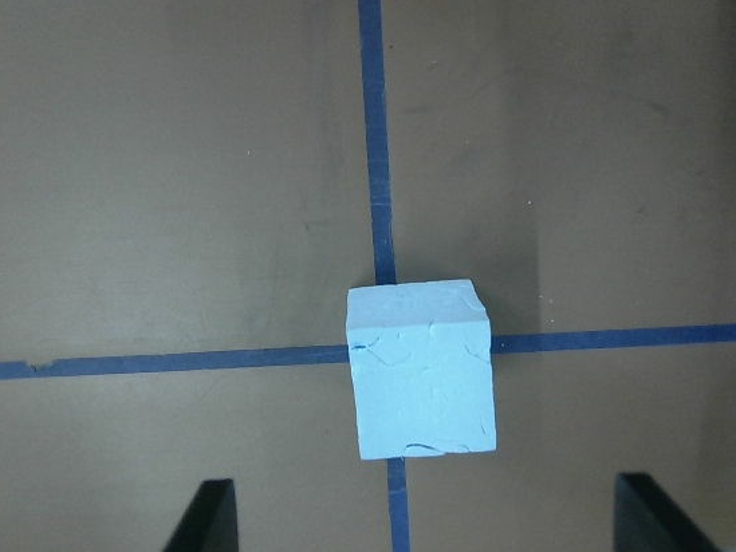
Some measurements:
Of the two, point (553, 422) and point (165, 74), which is closest to the camera? Point (165, 74)
Could you estimate how far point (157, 4) is from the camera? 27.6 cm
Compute the depth of point (708, 75) in camera coordinates. 28.0 cm
How far into the scene is point (707, 178), counting from the camera? 29.4 cm
dist point (708, 75) to point (693, 144)? 3.1 cm
What depth would a depth sensor at the camera report for point (693, 144)? 28.9 cm
Let me know the depth of point (645, 220). 30.0 cm
